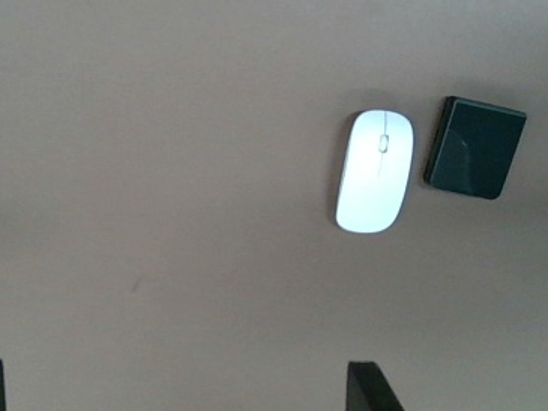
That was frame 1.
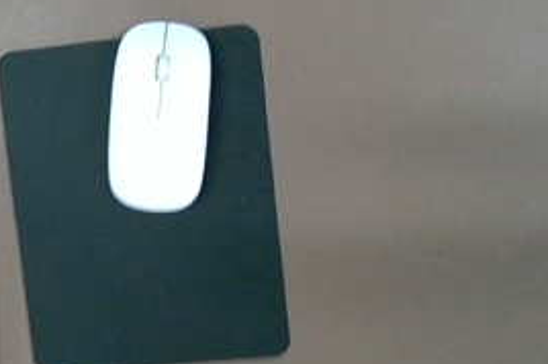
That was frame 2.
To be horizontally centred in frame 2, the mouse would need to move right.
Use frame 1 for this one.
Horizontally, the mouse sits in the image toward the right.
